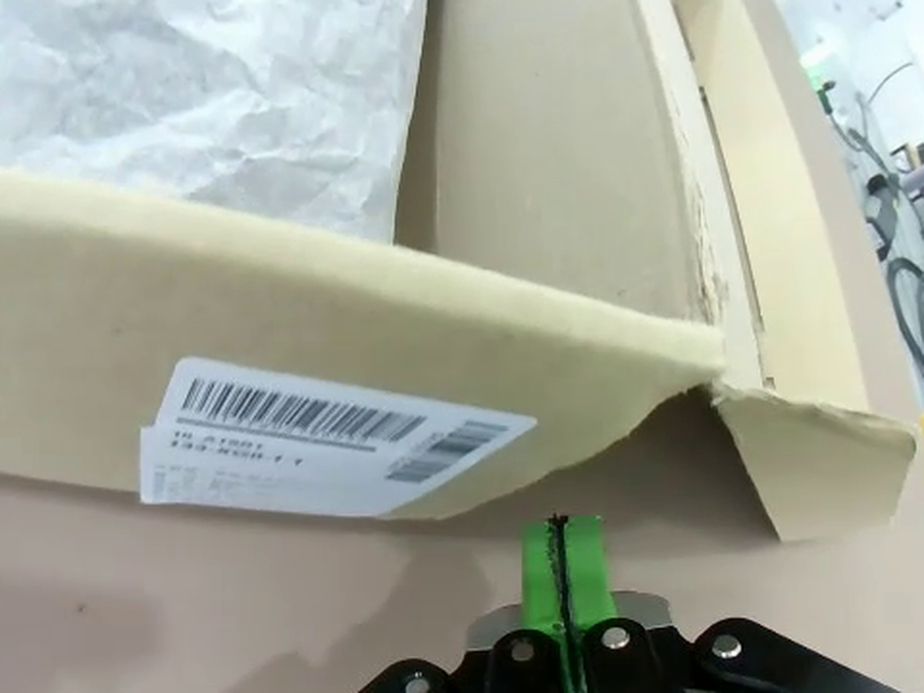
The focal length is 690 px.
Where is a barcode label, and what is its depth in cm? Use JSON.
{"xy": [330, 430], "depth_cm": 9.3}
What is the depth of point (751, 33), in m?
0.328
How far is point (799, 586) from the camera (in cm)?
26.4
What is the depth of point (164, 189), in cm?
10.6
